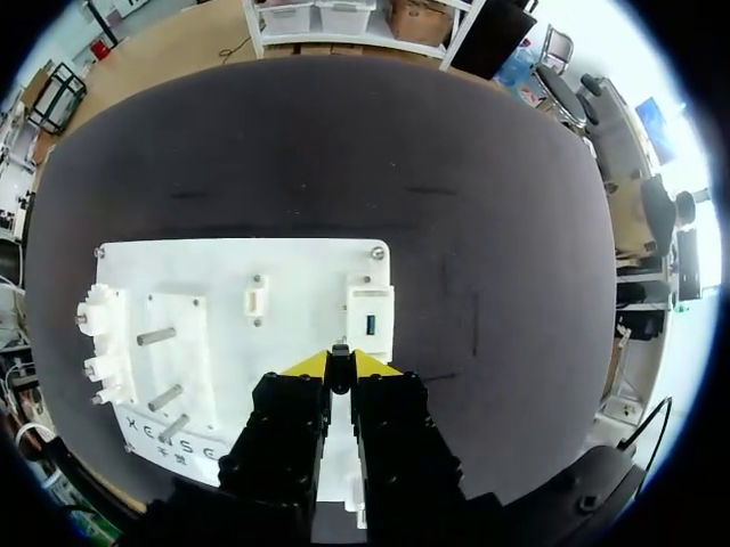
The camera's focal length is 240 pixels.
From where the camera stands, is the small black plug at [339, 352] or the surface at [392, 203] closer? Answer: small black plug at [339, 352]
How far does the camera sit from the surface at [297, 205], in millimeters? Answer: 178
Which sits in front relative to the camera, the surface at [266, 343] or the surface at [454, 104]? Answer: surface at [266, 343]
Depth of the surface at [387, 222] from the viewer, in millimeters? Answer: 184
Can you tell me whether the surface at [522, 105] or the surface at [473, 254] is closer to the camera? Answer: surface at [473, 254]
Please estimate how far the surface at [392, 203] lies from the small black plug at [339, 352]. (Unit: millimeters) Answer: 126
